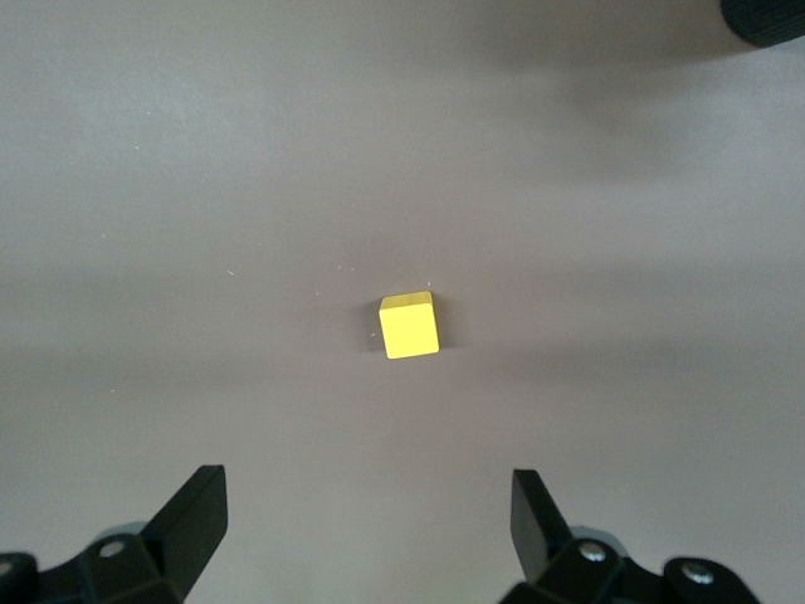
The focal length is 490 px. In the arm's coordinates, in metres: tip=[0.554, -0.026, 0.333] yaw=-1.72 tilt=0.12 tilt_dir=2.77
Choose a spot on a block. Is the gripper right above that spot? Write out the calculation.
Block: at (410, 327)
Where the gripper would land: (400, 285)
Offset right in the image: about 0.011 m
Offset up in the image: about -0.030 m
Image right, in the arm's axes = (cos(yaw), sin(yaw)) = (cos(-1.72), sin(-1.72)) = (-0.149, -0.989)
Image up, in the arm's axes = (-sin(yaw), cos(yaw)) = (0.989, -0.149)
Move = offset right * image right + offset up * image up = 0.011 * (-0.149, -0.989) + (-0.030) * (0.989, -0.149) = (-0.031, -0.006) m
New position = tip + move = (0.554, -0.026) + (-0.031, -0.006) = (0.523, -0.032) m
Length of the move = sqrt((-0.031)^2 + (-0.006)^2) = 0.032 m
Lined up (within 0.02 m)? 0.032 >= 0.02, so no
